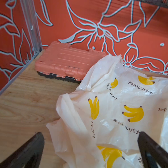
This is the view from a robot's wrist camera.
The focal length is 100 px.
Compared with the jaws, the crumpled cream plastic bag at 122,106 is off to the right.
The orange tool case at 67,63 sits 301 mm from the gripper's fingertips.
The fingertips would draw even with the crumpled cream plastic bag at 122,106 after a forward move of 162 mm.
